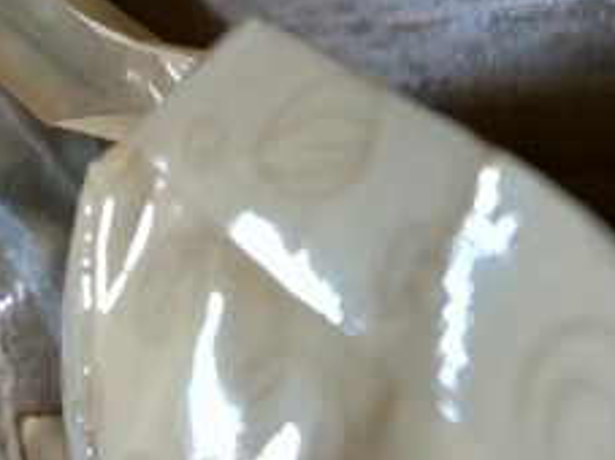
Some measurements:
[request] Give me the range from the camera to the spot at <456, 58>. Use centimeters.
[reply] 8.3
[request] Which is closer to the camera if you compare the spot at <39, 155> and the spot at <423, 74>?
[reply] spot at <423, 74>
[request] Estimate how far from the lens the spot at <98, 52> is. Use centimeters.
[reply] 10.8
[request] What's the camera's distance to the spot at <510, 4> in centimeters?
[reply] 7.7
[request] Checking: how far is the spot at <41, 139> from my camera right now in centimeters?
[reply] 10.7
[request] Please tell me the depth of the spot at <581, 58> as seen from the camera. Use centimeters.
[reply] 7.4
